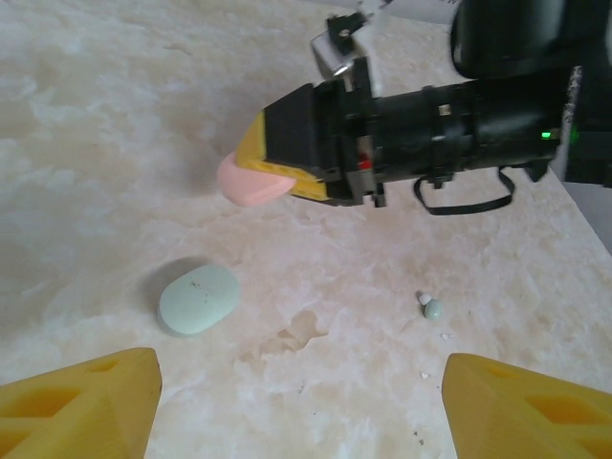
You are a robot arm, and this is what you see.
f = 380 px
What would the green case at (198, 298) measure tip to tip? Best guess, 58 mm.
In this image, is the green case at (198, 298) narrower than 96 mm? Yep.
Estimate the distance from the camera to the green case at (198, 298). 258 mm.
